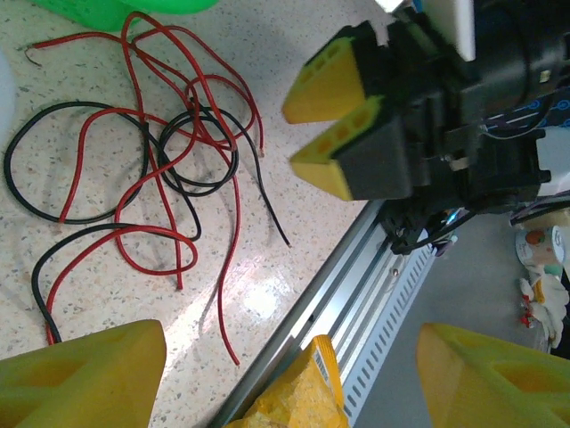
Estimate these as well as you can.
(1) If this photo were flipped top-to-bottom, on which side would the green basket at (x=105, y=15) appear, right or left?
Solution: Left
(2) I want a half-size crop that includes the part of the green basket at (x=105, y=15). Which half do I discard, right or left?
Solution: Right
